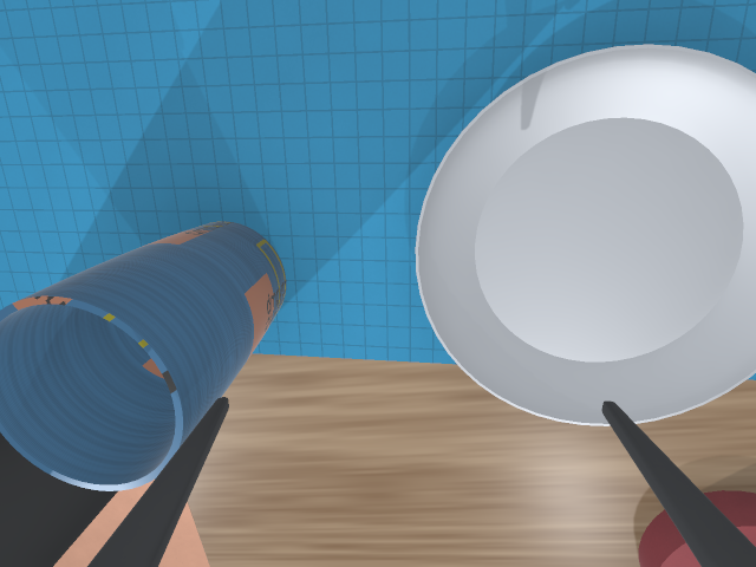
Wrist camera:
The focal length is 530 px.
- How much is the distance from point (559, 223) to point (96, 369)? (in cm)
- 16cm
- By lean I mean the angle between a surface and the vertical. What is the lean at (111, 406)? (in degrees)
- 2 degrees
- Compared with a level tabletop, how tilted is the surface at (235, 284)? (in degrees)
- 88 degrees
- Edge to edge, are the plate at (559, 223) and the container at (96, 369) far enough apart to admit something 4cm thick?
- Yes
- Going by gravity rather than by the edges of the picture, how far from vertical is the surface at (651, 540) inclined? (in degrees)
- 0 degrees
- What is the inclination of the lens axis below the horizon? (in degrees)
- 68 degrees
